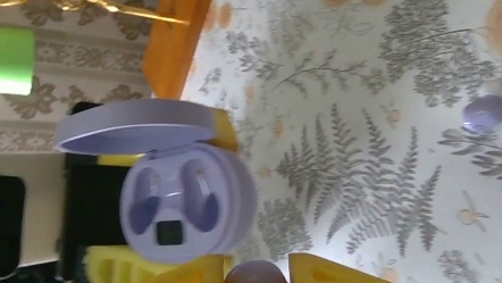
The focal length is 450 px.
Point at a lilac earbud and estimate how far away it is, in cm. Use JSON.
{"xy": [484, 113], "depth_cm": 21.7}
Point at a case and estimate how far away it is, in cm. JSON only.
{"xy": [189, 192], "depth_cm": 15.1}
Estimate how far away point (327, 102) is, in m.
0.335
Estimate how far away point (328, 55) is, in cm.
33.7
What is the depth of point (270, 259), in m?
0.383
